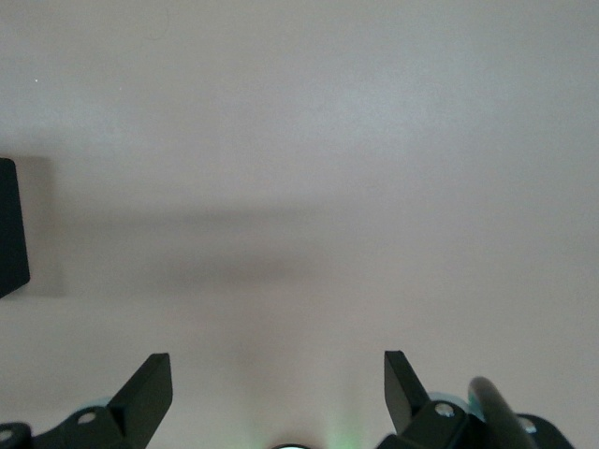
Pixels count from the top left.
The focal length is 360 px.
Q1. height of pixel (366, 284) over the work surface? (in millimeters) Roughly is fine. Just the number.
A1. 0

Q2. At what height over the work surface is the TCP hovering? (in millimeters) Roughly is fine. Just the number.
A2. 452

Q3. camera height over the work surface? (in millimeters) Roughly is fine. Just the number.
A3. 599

